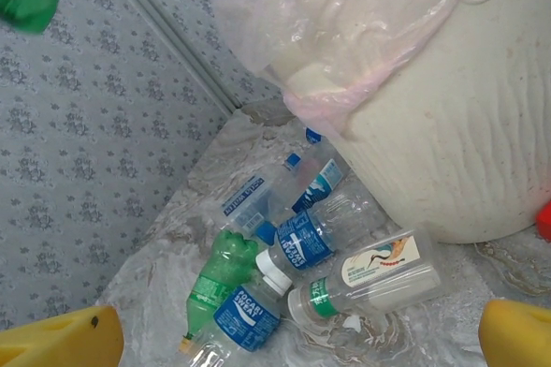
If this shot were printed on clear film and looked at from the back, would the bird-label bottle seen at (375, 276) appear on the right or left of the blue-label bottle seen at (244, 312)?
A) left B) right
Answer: A) left
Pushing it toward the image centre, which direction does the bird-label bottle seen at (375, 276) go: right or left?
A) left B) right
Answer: A) left
